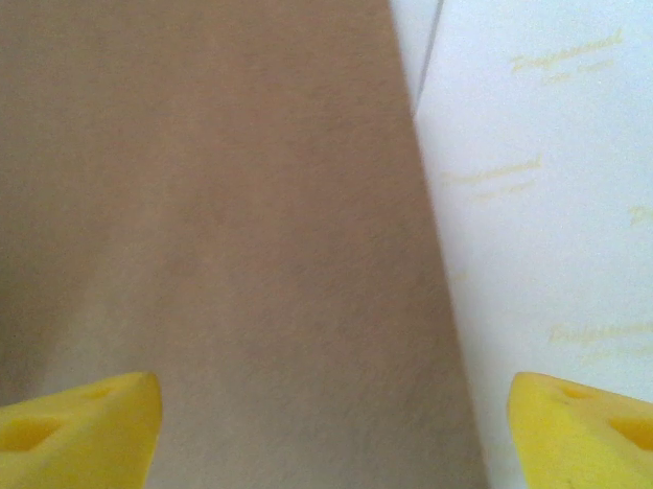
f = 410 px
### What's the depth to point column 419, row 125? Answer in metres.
0.146

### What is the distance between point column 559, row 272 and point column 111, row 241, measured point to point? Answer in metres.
0.191

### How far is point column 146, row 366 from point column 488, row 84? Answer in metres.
0.179

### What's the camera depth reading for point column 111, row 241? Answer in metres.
0.196

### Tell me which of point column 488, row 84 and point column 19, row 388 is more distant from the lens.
point column 19, row 388

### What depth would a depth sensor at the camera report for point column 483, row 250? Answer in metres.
0.139

